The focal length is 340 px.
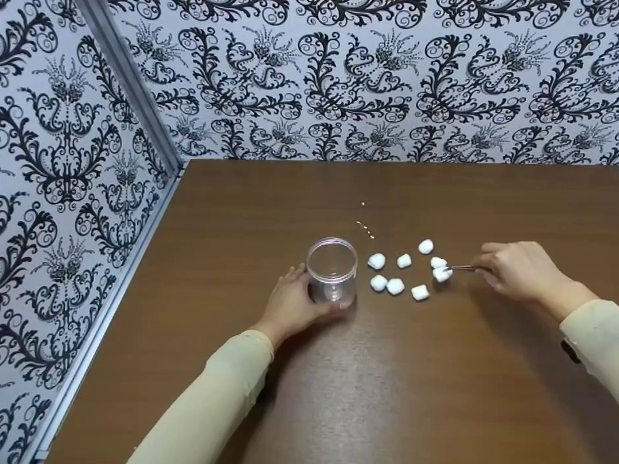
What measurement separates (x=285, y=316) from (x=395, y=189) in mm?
454

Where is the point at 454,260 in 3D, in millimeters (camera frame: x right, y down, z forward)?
(286, 57, 648)

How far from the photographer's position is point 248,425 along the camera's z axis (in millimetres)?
513

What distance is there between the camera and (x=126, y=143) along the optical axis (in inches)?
30.96

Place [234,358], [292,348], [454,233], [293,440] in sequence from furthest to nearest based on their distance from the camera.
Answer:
[454,233] > [292,348] > [293,440] > [234,358]

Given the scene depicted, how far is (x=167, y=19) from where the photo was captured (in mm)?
666

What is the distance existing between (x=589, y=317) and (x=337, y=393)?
1.188 feet

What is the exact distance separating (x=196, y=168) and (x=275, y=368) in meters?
0.58

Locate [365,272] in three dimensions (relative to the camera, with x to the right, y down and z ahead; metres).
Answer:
(0.109, 0.078, 0.653)

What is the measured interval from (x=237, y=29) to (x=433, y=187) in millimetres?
540

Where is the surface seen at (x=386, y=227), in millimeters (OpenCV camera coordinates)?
(169, -10, 733)

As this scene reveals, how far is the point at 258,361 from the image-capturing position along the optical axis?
46.7cm

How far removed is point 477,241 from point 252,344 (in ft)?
1.65

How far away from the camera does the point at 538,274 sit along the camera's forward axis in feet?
1.49

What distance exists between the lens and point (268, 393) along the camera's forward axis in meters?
0.54

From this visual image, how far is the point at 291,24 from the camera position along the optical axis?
2.047ft

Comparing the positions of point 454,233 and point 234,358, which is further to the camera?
point 454,233

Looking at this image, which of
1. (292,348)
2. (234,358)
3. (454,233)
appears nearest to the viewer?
(234,358)

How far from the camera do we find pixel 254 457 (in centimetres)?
49.9

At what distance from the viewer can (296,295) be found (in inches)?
21.97

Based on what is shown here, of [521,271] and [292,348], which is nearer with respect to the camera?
[521,271]

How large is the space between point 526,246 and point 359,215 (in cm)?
35.4
